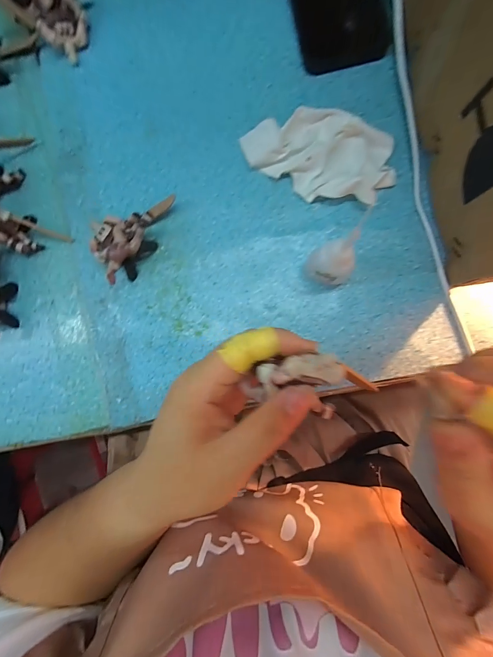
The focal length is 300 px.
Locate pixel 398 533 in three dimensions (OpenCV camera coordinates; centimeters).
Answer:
(11.1, 14.9, 21.7)

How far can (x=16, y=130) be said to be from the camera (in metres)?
0.274

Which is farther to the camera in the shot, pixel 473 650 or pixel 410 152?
pixel 410 152

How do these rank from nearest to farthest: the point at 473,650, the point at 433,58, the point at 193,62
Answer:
1. the point at 473,650
2. the point at 433,58
3. the point at 193,62

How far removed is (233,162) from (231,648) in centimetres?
34.3

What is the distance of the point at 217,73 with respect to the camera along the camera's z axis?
0.875ft

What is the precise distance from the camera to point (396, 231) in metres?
0.254

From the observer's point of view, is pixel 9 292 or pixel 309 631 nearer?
pixel 309 631

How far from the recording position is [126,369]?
0.264 metres

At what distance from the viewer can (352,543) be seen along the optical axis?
0.208 meters

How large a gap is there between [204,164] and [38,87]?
0.171 m

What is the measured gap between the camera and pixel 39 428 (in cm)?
26.5

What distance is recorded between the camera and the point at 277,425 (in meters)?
0.151

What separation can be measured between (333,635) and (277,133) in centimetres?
35.2

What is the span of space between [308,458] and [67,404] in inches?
10.23

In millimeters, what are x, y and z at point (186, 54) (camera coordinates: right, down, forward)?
(-54, -245, 267)

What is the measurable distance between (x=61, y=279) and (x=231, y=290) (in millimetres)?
152

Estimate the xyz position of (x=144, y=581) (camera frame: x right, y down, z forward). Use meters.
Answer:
(-0.063, 0.156, 0.184)

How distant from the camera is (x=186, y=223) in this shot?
10.47 inches

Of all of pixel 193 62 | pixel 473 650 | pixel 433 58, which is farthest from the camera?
pixel 193 62

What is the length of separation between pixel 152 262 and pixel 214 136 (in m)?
0.124

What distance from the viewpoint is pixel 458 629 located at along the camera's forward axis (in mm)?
173

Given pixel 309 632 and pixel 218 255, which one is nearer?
pixel 309 632
